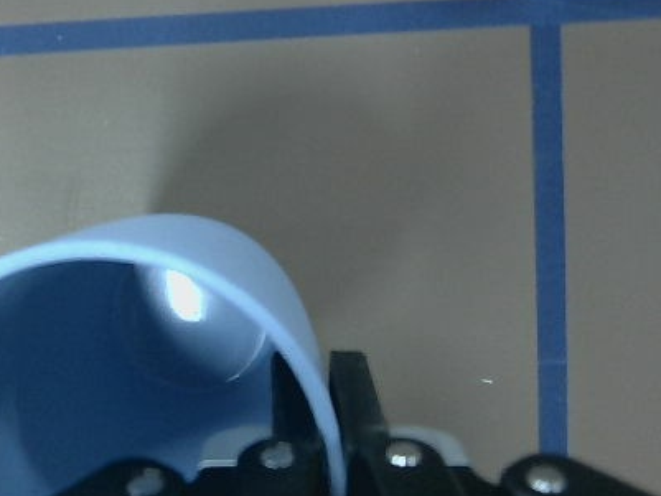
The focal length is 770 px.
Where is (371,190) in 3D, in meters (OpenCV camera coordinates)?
(0.013, -0.019, 0.255)

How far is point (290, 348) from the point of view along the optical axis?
0.421 feet

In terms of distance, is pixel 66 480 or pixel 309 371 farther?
pixel 66 480

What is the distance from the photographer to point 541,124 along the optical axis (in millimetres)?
254

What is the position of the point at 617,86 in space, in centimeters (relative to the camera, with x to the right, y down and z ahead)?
(9.1, -5.2, 25.3)

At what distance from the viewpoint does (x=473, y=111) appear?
0.827 ft

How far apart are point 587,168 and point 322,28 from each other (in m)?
0.097

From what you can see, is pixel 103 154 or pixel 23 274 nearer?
pixel 23 274

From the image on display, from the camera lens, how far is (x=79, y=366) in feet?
0.673

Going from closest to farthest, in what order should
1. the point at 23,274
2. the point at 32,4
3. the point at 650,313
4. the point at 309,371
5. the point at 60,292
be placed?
1. the point at 309,371
2. the point at 23,274
3. the point at 60,292
4. the point at 32,4
5. the point at 650,313

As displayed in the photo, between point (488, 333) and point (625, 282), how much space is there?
4.8cm

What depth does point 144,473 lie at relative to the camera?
0.108m

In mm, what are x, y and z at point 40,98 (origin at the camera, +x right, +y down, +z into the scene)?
(-95, -49, 244)

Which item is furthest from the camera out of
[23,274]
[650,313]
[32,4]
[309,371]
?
[650,313]

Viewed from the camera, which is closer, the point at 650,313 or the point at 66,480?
the point at 66,480

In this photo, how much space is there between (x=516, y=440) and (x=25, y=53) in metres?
0.209

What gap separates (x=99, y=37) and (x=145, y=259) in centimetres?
13.6

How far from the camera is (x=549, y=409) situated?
10.63 inches

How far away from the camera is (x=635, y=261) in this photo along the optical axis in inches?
10.35

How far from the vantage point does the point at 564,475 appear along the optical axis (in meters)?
0.112

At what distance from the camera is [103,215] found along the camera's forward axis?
25.2 cm

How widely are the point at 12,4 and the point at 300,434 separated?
185mm

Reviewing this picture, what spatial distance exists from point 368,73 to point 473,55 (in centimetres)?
3.4
